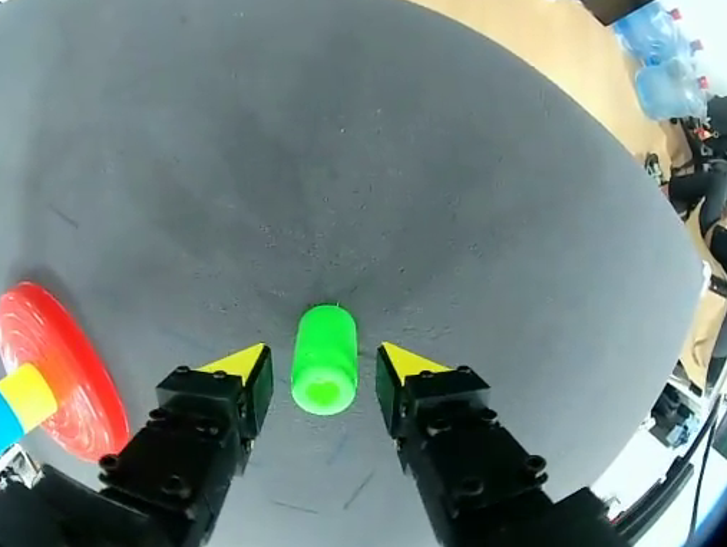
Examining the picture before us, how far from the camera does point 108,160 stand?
11.6 cm

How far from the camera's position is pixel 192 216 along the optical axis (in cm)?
13.0

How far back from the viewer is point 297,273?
0.463 ft

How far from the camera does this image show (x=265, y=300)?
0.143 m

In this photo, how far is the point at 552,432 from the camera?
0.189 meters

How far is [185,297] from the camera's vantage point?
14.0 centimetres

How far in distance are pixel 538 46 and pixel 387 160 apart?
4.88 inches

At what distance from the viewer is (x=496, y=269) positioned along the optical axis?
149mm

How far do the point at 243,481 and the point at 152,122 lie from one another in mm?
247

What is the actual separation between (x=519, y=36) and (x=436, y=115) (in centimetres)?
8.3

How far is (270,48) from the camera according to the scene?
0.367 feet

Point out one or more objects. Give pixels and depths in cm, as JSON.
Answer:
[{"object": "green cylinder", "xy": [326, 361], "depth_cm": 10.1}]

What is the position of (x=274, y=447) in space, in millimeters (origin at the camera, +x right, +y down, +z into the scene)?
(-54, 114, 168)

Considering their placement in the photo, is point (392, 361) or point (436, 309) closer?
point (392, 361)

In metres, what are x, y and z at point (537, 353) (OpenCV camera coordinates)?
(0.110, 0.053, 0.165)

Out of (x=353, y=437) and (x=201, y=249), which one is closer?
(x=201, y=249)

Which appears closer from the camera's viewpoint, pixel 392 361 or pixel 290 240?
pixel 392 361

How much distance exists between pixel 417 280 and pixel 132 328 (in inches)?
6.55
